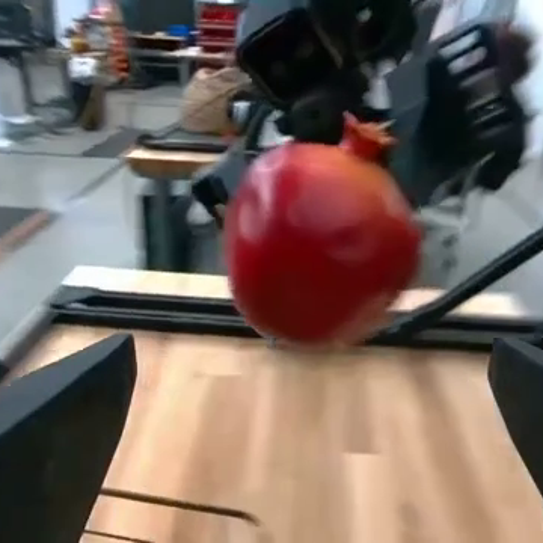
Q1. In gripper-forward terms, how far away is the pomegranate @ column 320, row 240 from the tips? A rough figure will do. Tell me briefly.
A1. The pomegranate @ column 320, row 240: 65 mm.

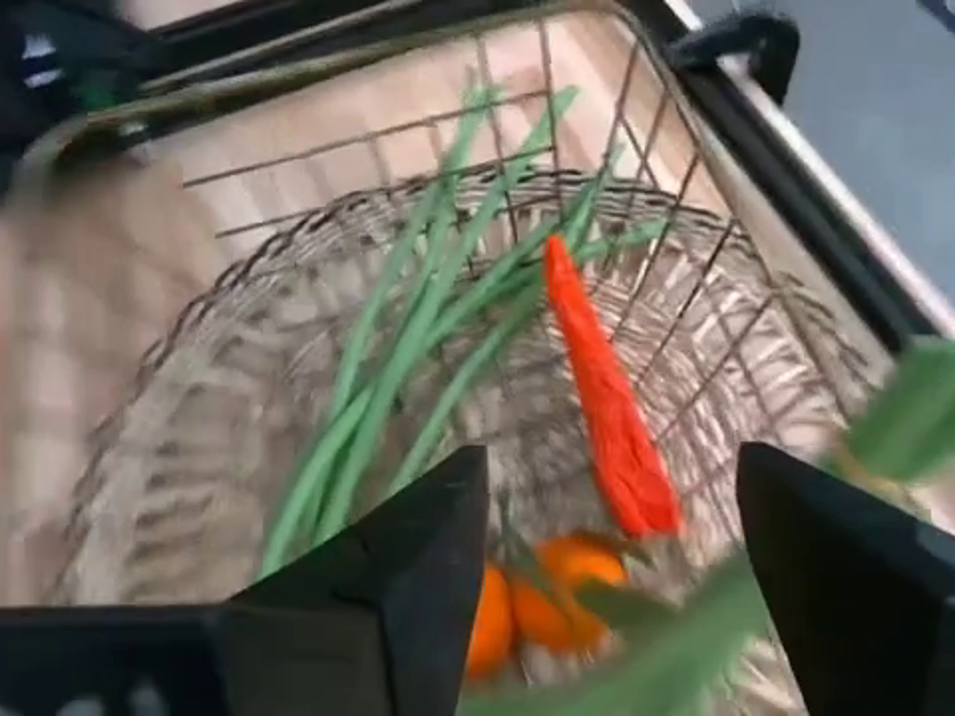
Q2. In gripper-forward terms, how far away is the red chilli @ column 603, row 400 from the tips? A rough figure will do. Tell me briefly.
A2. The red chilli @ column 603, row 400: 122 mm.

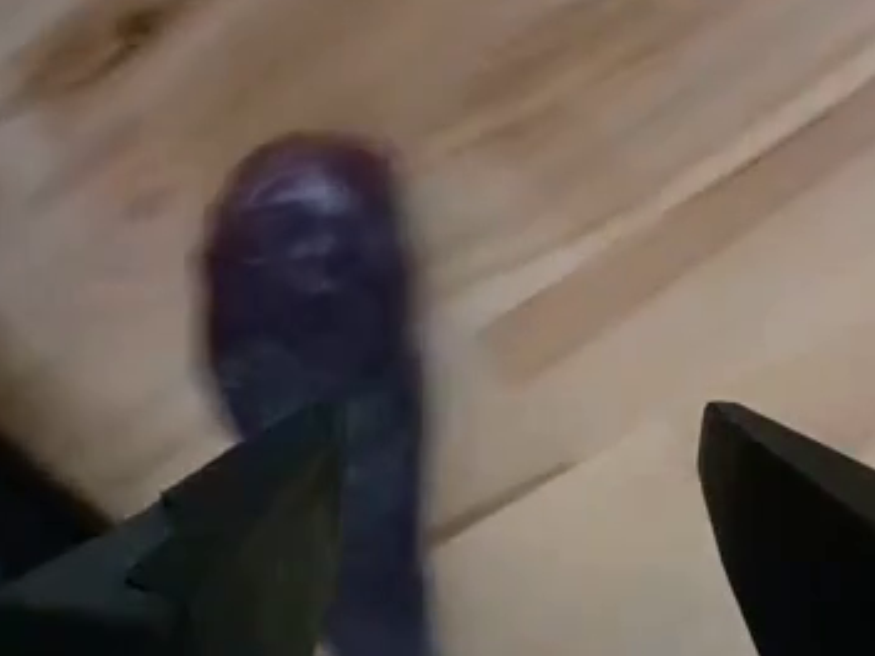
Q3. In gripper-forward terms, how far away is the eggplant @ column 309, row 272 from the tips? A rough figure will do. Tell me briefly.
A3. The eggplant @ column 309, row 272: 46 mm.

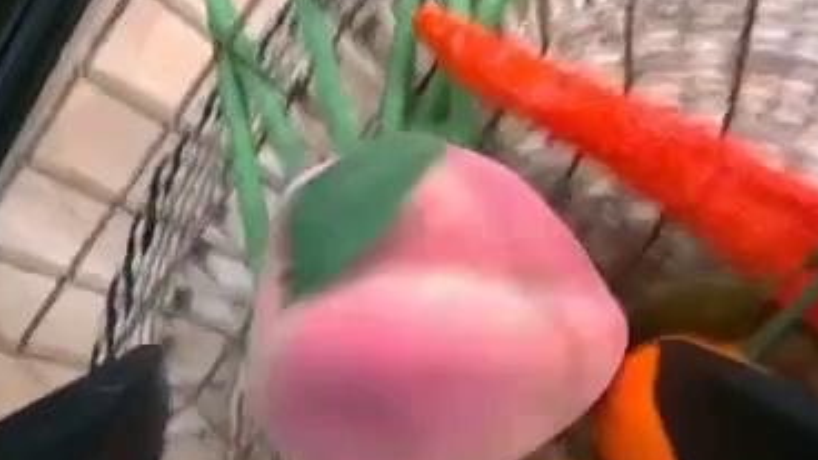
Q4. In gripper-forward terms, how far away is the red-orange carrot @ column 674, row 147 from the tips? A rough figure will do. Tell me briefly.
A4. The red-orange carrot @ column 674, row 147: 58 mm.

